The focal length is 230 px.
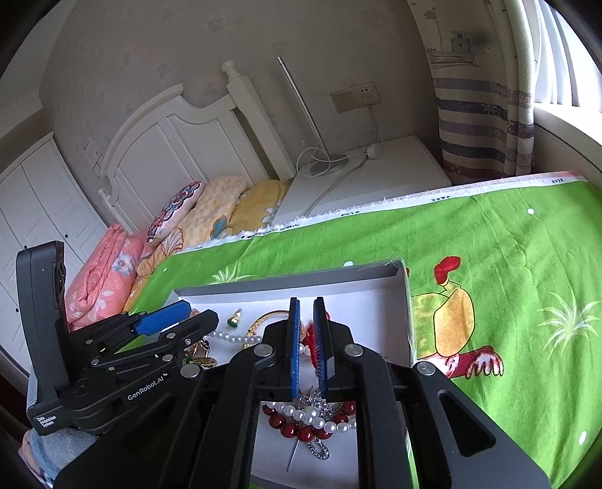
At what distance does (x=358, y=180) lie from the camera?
646 millimetres

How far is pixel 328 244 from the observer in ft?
0.865

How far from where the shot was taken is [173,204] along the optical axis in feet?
2.812

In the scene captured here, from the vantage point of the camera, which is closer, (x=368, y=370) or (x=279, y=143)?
(x=368, y=370)

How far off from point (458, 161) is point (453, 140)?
0.192 feet

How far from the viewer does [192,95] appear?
79.0cm

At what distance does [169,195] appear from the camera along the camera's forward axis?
117.4 centimetres

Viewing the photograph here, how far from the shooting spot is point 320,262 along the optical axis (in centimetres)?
25.0

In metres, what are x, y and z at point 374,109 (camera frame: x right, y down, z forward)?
(0.271, -0.523, 0.729)

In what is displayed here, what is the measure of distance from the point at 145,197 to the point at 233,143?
807 millimetres

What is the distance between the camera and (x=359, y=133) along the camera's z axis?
808mm

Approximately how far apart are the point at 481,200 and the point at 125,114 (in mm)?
1570

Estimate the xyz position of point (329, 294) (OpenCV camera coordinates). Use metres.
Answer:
(0.024, 0.041, 0.205)

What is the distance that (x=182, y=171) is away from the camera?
3.435 ft

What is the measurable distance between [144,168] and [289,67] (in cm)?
98.3

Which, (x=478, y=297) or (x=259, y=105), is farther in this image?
(x=259, y=105)

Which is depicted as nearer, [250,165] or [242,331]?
[242,331]
